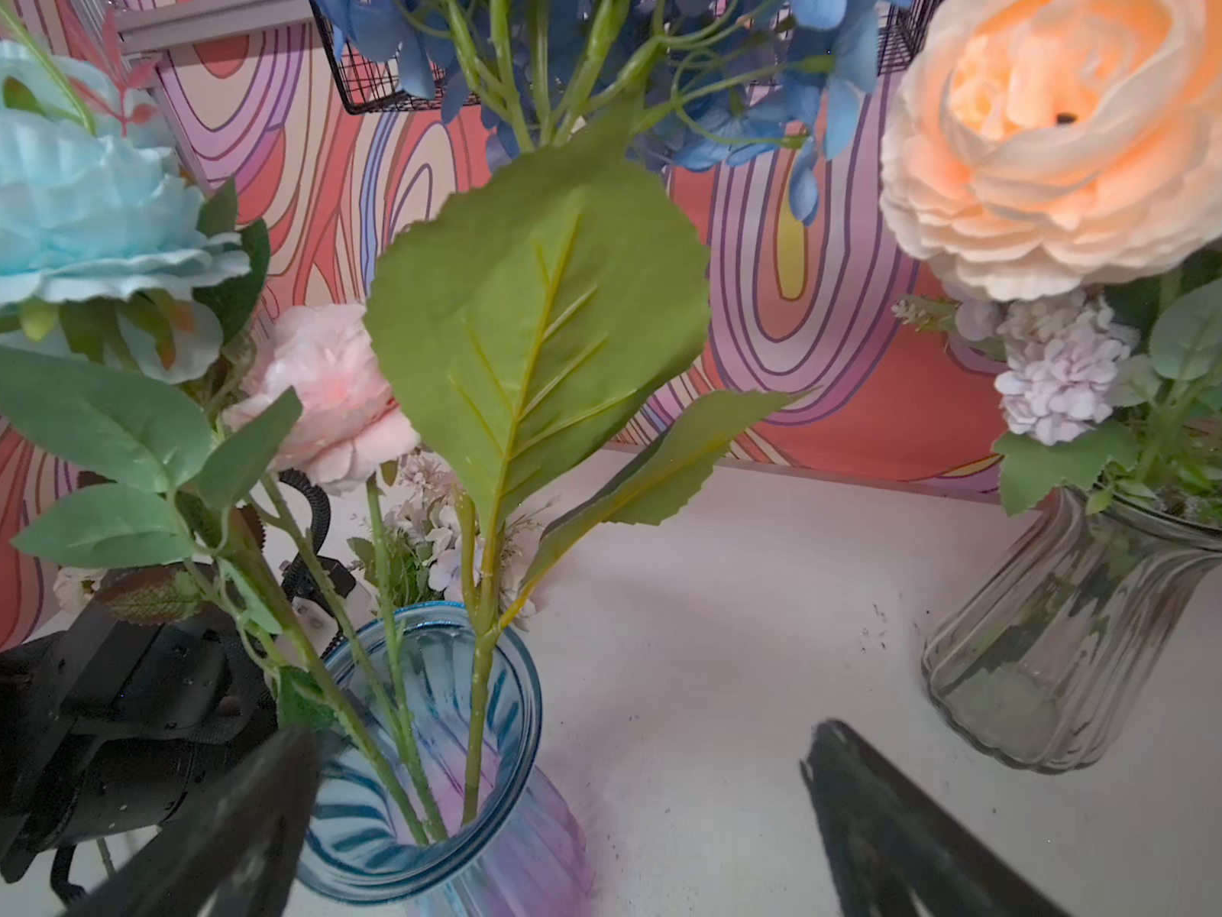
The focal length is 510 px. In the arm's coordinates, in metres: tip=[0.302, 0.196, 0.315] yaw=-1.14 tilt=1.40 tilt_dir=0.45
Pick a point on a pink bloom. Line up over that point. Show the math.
Pink bloom: pixel (326, 398)
Where the gripper would land: below the image
Gap right in the image: about -0.073 m
Gap up in the image: about 0.101 m
Image right, in the arm's axes = (cos(yaw), sin(yaw)) = (cos(-1.14), sin(-1.14)) = (0.418, -0.909)
Image up, in the arm's axes = (-sin(yaw), cos(yaw)) = (0.909, 0.418)
Move = gap right * image right + gap up * image up = -0.073 * (0.418, -0.909) + 0.101 * (0.909, 0.418) = (0.061, 0.109) m
Goal = tip + move = (0.302, 0.196) + (0.061, 0.109) = (0.363, 0.305) m
Distance to move = sqrt(0.061^2 + 0.109^2) = 0.125 m
Lined up to begin with (within 0.02 m)? 0.125 >= 0.02, so no
